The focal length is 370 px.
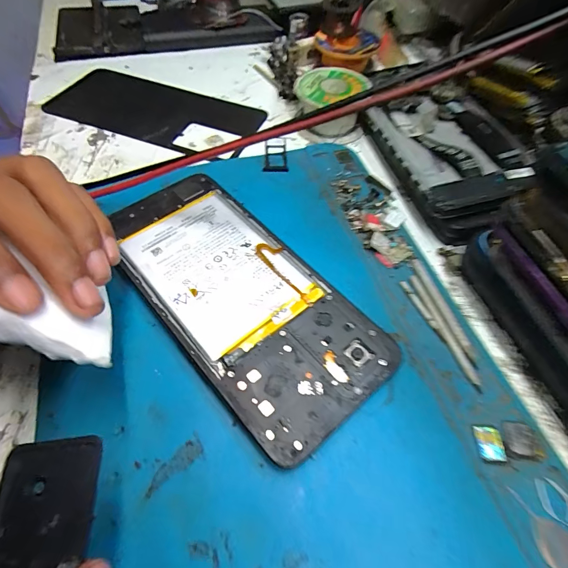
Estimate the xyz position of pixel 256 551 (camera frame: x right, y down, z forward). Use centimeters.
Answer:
(-1.0, 9.4, 12.9)

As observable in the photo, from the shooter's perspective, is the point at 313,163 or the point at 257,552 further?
the point at 313,163

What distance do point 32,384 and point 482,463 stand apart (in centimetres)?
19.2

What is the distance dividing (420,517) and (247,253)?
136 mm

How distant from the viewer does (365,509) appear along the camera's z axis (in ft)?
0.445

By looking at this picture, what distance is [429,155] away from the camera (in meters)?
0.227

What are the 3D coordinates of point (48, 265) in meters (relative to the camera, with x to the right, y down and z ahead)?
(-0.076, -0.006, 0.119)

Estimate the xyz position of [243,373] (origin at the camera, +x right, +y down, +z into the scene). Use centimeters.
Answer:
(-1.7, 3.8, 15.6)

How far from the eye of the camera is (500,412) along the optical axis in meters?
0.158

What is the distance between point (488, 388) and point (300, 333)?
0.087 meters

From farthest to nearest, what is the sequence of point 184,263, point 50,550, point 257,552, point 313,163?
point 313,163, point 184,263, point 257,552, point 50,550

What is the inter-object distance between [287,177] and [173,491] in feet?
0.611

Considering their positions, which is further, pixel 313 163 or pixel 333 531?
pixel 313 163

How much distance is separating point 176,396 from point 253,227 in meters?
0.096

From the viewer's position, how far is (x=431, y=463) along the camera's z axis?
0.478ft

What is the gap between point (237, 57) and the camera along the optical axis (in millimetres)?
340

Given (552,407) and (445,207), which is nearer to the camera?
(552,407)

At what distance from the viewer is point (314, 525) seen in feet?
0.435

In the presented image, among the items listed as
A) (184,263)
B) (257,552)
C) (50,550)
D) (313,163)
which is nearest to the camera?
(50,550)

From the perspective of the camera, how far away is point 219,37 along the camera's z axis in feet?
1.117

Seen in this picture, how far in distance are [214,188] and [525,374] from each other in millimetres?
190

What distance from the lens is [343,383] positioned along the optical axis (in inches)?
6.09

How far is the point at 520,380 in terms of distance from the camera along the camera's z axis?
16.8cm
